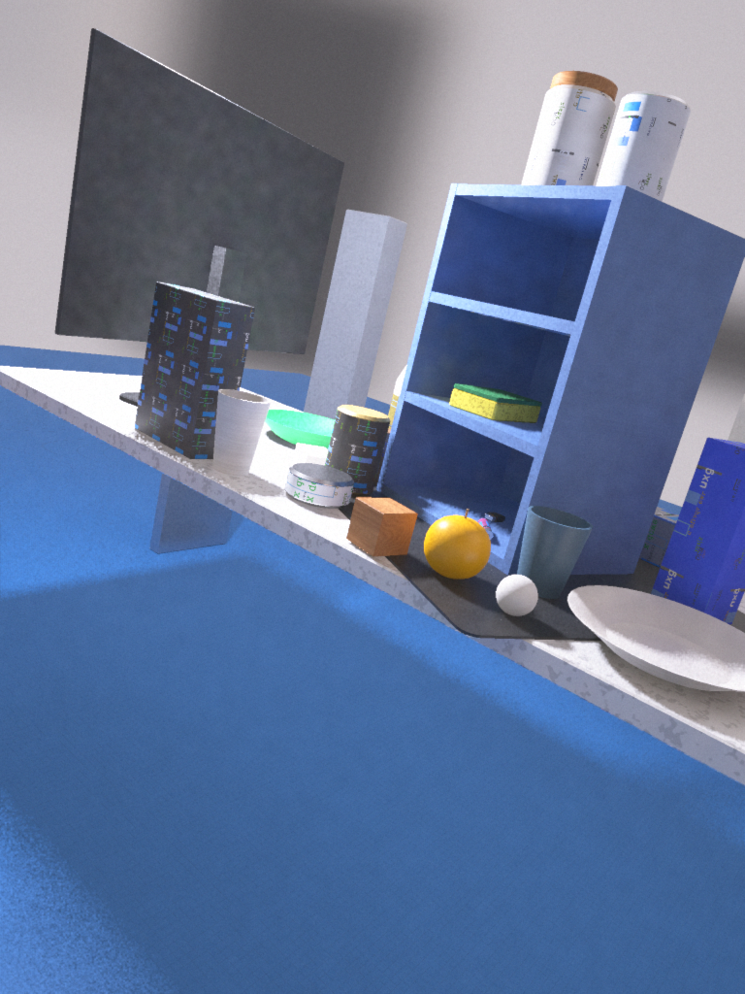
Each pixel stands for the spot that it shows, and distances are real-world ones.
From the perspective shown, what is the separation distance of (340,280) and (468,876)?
2081 millimetres

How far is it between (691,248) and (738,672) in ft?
1.467

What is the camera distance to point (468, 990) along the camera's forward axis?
40.81 inches

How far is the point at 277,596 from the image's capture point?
84.35 inches

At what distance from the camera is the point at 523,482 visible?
1129 millimetres

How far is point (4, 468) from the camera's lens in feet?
8.650

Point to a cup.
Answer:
(238, 430)

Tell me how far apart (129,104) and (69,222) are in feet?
0.590

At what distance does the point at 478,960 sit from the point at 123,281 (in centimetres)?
112.0

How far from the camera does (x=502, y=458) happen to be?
3.777ft

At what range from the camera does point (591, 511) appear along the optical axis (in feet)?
2.857

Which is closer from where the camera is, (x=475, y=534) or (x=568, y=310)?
(x=475, y=534)

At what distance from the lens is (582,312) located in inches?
30.07

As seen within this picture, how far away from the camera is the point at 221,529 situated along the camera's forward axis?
239.7 centimetres

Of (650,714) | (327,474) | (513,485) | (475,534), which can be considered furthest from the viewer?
(513,485)

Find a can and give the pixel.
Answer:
(358, 446)

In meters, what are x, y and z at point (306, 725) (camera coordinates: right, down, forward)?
(-0.140, 0.480, 1.558)

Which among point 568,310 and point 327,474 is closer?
point 327,474

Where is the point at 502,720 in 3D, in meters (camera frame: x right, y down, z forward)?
(0.311, 0.534, 1.768)
